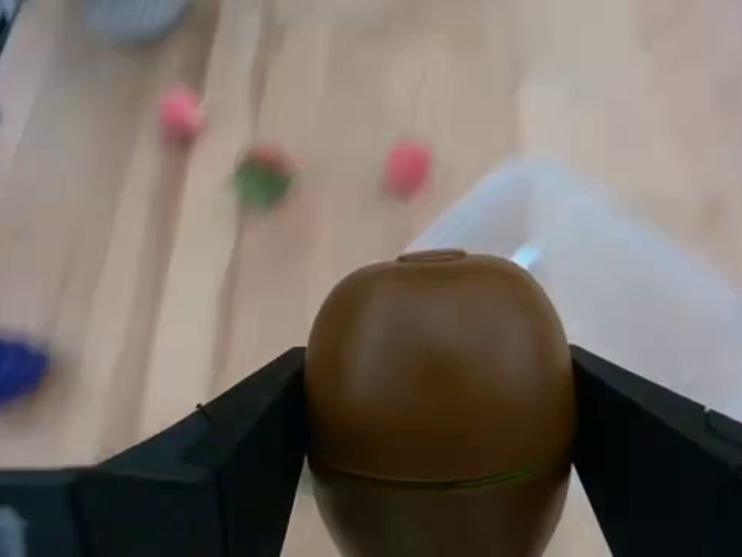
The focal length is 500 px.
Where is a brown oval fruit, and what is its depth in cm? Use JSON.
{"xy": [441, 381], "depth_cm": 7.7}
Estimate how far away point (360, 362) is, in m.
0.08
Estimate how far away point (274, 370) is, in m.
0.09
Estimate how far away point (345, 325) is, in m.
0.09
